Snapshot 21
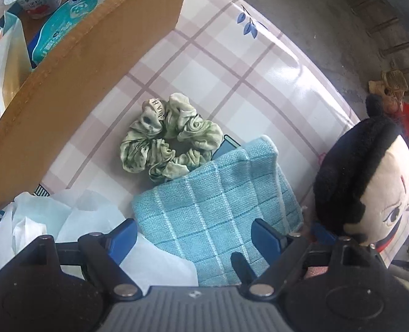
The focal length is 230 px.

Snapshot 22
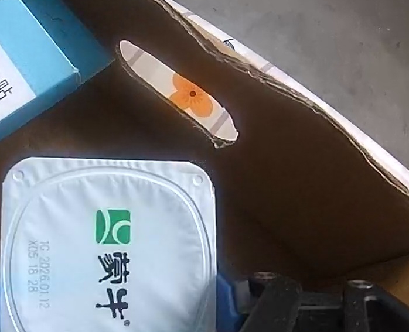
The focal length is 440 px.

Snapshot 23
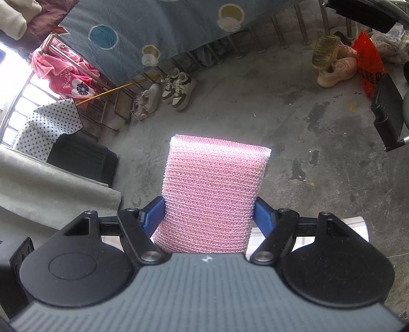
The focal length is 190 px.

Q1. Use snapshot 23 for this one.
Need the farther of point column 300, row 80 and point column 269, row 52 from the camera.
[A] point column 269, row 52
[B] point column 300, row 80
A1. A

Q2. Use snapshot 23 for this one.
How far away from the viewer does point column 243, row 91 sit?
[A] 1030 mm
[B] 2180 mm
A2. A

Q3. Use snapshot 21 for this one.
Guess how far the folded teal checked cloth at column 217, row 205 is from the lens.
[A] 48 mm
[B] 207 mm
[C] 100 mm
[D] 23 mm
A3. B

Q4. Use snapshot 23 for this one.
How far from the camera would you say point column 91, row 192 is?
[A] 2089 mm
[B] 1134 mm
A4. B

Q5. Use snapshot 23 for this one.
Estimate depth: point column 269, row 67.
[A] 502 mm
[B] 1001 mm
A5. B

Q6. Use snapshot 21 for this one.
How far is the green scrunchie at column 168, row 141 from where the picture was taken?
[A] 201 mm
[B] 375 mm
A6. A

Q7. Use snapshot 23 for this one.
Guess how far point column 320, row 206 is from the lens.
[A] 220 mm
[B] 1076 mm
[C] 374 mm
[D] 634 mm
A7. D

